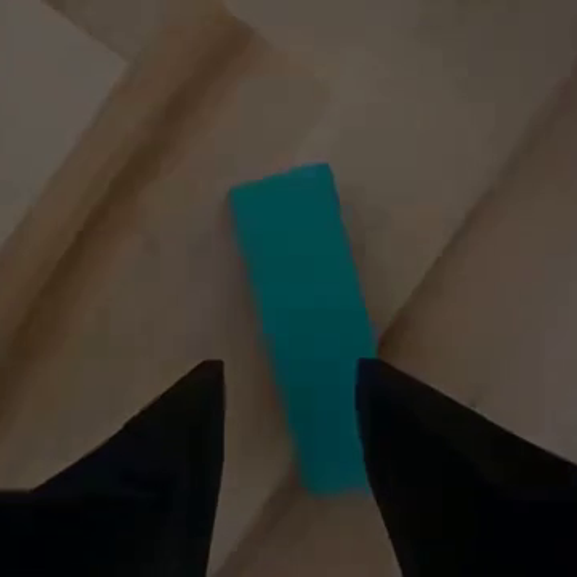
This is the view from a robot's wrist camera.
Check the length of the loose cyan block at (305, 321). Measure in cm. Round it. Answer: about 8 cm
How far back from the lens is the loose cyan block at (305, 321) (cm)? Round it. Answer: about 12 cm
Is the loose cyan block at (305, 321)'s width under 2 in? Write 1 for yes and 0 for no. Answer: 1
